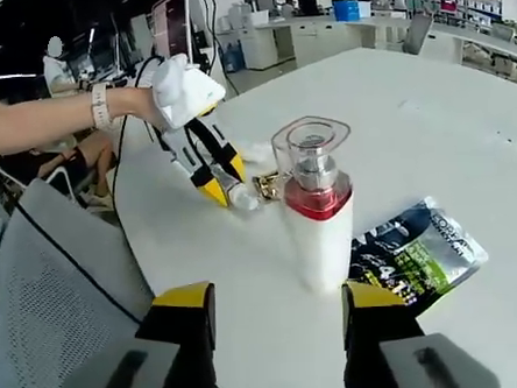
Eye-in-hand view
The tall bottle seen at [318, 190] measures 4.4 centimeters across.
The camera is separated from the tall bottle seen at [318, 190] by 14.0 centimeters.
